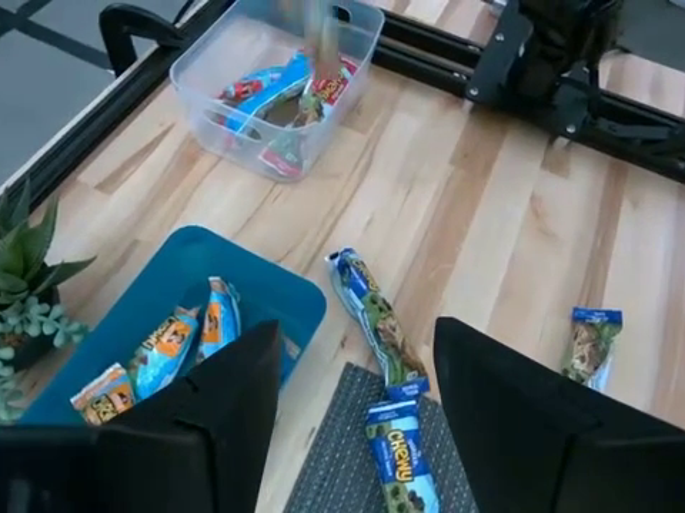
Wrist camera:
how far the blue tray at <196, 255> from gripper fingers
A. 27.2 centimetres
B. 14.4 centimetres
A. 27.2 centimetres
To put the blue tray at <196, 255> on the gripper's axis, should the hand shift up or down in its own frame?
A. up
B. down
B. down
